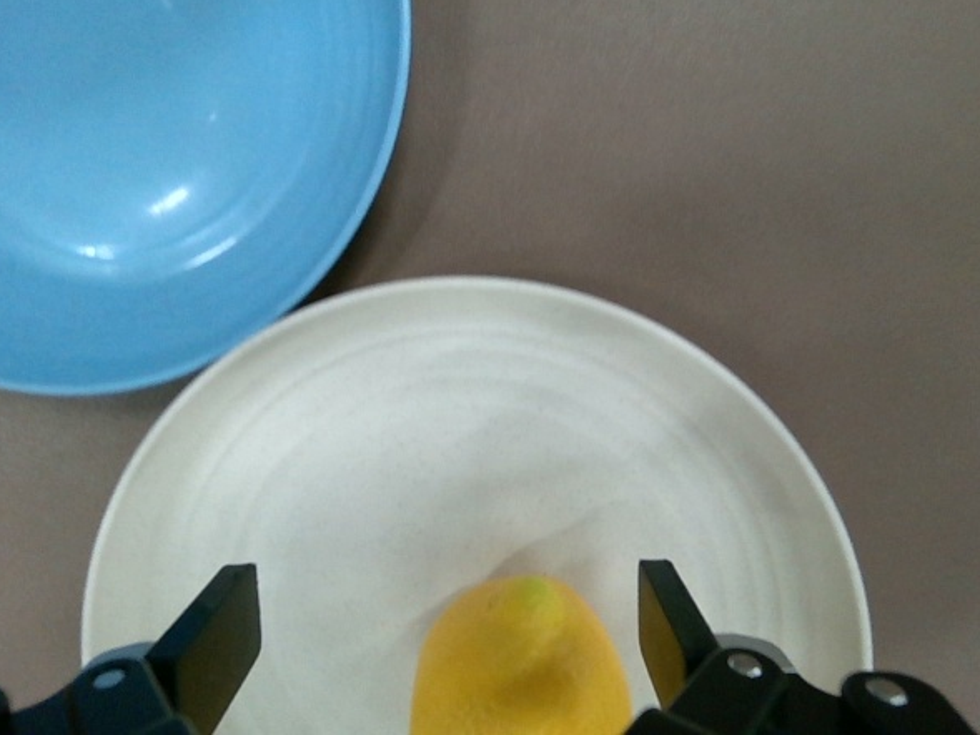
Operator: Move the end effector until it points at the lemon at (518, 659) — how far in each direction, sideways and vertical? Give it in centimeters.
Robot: Needs 1.8 cm right and 2.4 cm down to point at the lemon at (518, 659).
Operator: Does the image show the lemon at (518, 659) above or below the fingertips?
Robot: The lemon at (518, 659) appears below the fingertips in the image.
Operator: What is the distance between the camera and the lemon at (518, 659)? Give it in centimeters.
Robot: Approximately 16.7 cm.
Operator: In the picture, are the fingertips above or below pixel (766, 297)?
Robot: The fingertips appear below pixel (766, 297) in the picture.
